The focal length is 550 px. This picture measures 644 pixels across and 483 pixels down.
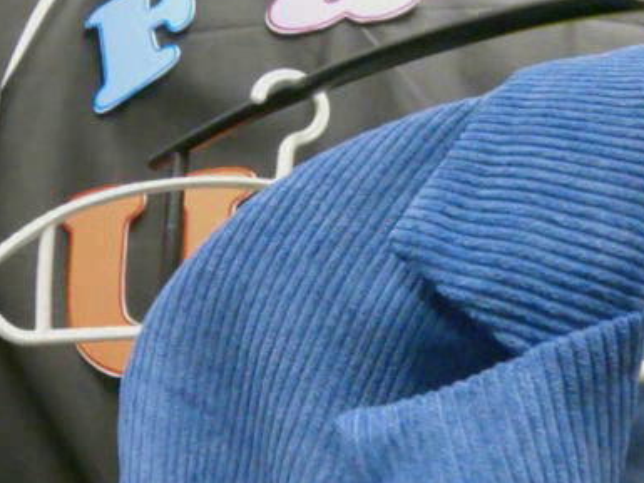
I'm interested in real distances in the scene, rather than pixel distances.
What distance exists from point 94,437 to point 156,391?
2.031 feet

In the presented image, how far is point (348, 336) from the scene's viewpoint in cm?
13.0

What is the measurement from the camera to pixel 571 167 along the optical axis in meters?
0.111

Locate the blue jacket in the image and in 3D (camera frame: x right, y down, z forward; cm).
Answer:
(385, 447), at (1.3, 5.1, 10.9)

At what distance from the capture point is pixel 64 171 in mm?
728

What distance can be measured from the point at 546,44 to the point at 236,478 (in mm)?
626

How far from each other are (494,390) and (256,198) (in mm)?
86

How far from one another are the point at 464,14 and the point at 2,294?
74.6cm

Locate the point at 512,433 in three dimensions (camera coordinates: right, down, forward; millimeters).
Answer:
(38, 43, 96)

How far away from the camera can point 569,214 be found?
0.349 ft

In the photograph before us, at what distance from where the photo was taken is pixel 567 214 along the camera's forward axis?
0.107 metres

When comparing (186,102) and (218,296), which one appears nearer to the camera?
(218,296)

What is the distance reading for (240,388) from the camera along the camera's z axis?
13.6cm

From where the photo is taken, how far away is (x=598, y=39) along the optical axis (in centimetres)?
55.2

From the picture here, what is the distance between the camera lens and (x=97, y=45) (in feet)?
2.491

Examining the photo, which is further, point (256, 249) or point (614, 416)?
point (256, 249)

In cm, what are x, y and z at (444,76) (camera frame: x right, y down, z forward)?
(12.8, -22.8, 59.7)

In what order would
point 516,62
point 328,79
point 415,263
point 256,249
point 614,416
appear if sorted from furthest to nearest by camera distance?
1. point 516,62
2. point 328,79
3. point 256,249
4. point 415,263
5. point 614,416
